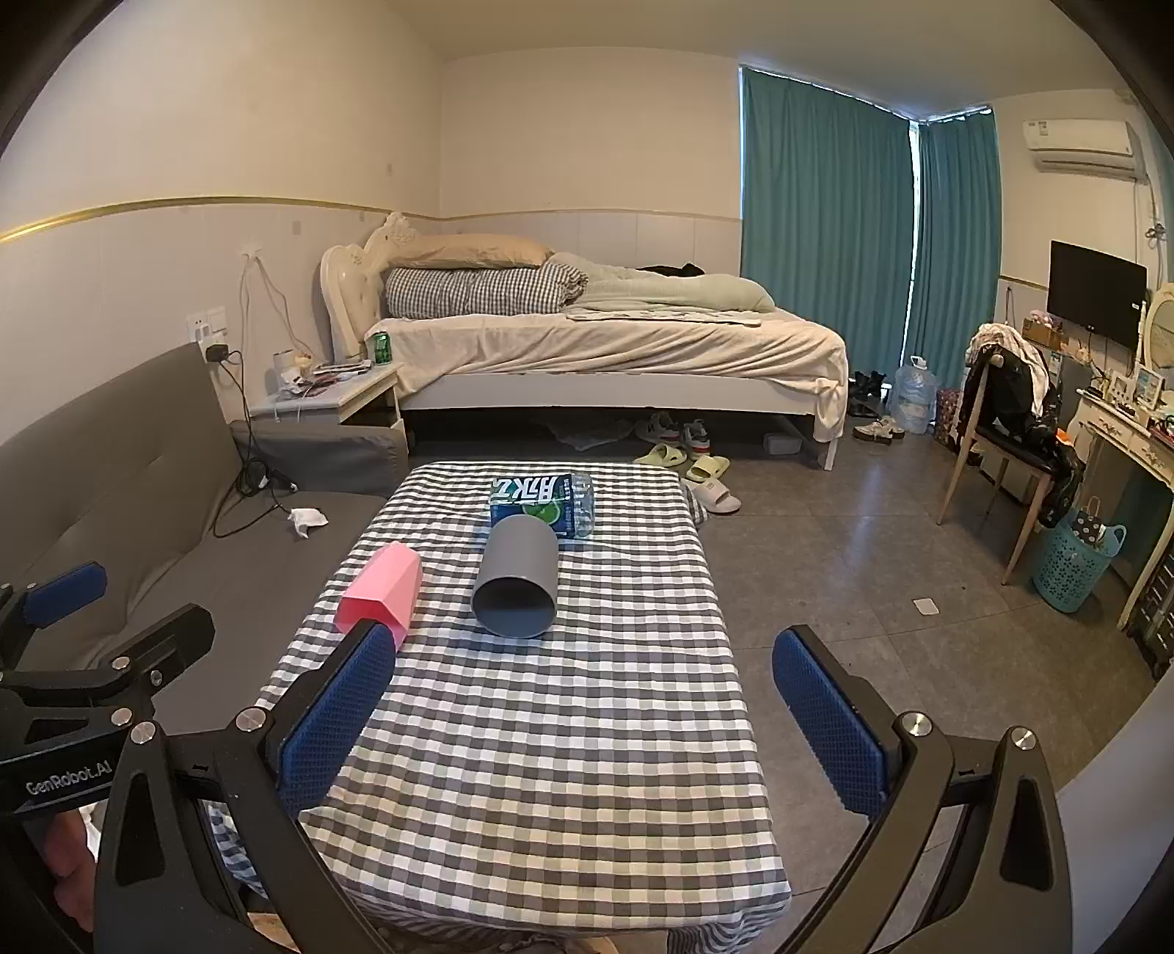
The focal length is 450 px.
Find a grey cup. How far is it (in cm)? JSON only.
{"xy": [519, 614], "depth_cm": 38.9}
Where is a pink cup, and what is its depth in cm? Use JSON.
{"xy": [381, 594], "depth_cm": 33.2}
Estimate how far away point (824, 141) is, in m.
2.258
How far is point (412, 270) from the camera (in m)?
1.729
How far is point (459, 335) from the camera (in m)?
1.622
